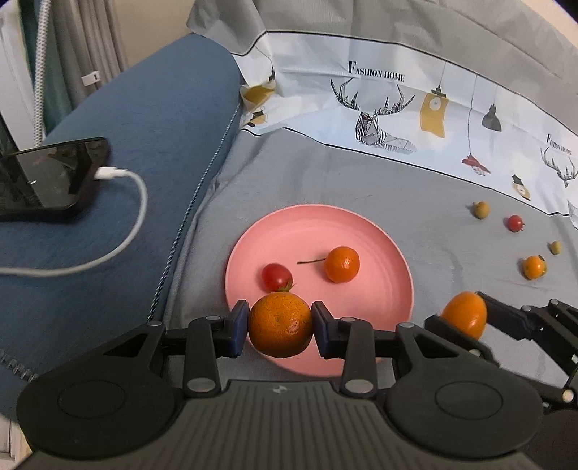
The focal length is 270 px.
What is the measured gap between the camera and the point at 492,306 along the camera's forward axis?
0.14m

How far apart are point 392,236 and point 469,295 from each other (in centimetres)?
19.6

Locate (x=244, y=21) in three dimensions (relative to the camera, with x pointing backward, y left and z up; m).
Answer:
(-0.383, 0.073, 0.422)

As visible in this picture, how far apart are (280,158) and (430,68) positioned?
0.40 meters

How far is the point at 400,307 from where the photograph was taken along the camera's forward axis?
0.866 feet

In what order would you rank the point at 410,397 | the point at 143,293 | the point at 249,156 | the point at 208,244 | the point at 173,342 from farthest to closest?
the point at 249,156 → the point at 208,244 → the point at 143,293 → the point at 173,342 → the point at 410,397

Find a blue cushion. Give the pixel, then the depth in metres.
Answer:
[145,145], 0.219 metres

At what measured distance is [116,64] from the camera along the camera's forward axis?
0.60m

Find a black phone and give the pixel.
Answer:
(47, 177)

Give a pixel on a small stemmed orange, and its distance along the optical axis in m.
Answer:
(341,264), 0.270 m

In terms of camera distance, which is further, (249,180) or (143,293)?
(249,180)

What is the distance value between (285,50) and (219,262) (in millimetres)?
445

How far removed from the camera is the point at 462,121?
475 mm

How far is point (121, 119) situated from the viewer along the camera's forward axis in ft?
0.71

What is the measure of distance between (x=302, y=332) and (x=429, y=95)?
0.58 m

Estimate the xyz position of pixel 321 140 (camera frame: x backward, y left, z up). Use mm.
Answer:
(-449, -69, 180)

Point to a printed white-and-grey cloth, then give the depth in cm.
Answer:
[397, 101], 47.9 cm

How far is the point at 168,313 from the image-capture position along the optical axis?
0.784 ft

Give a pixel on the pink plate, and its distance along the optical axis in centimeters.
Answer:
(379,253), 30.4 centimeters

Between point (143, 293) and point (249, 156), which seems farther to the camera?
point (249, 156)

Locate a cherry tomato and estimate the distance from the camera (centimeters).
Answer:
[276, 277], 26.7 centimeters

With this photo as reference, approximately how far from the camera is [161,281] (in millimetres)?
244

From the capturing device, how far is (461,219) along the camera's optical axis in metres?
0.36
